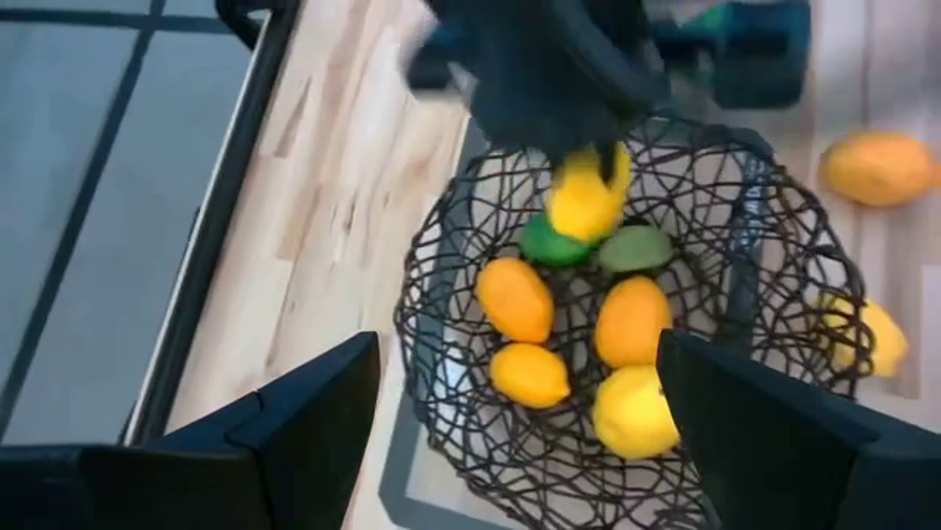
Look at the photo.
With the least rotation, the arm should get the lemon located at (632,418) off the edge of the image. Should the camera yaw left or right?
Left.
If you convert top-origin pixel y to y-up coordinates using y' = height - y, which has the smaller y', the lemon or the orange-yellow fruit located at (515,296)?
The lemon.
